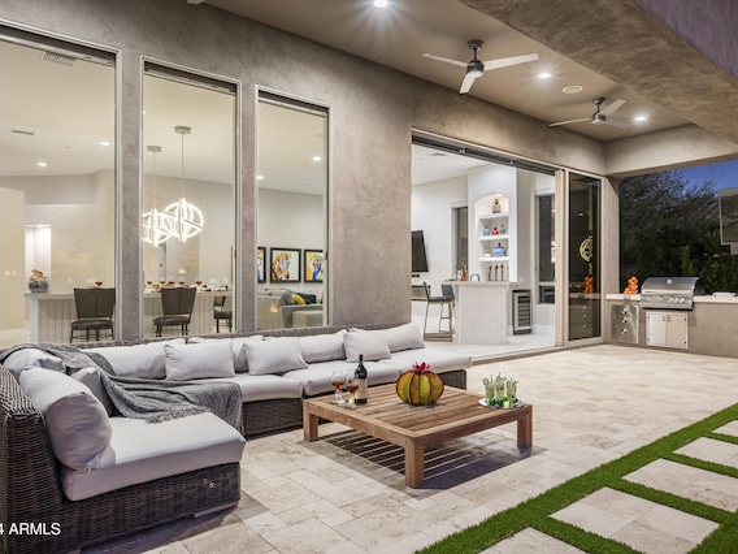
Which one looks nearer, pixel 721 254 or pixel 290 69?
pixel 290 69

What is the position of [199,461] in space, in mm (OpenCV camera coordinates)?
(-820, 890, 2629)

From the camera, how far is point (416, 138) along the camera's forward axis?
6.65m

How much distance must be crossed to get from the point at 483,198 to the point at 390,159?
590 cm

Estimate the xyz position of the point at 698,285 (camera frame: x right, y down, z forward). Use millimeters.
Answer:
(5083, 130, 8152)

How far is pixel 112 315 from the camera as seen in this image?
4.34 metres

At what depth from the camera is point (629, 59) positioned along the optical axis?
4249mm

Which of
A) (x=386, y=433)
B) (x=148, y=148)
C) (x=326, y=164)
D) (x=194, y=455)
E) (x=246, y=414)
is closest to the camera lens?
(x=194, y=455)

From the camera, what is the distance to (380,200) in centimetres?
602

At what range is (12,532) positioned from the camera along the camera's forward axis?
2.21 metres

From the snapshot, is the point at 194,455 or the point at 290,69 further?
the point at 290,69

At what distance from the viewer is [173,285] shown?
4.72 meters

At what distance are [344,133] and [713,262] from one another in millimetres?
7065

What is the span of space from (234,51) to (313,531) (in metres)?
4.17

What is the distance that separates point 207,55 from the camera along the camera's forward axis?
4.78 metres

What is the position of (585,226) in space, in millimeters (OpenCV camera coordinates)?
(3760, -870, 9238)

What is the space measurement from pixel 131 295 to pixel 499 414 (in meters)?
3.01

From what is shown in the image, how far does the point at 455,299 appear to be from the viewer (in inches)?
407

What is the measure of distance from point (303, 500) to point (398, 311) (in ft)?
11.4

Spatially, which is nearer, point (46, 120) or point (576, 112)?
point (46, 120)

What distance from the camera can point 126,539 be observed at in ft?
8.09

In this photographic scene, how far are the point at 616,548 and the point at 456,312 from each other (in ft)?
25.9

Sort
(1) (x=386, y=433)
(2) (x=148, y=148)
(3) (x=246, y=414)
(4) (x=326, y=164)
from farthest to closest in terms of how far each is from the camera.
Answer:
(4) (x=326, y=164) > (2) (x=148, y=148) > (3) (x=246, y=414) > (1) (x=386, y=433)
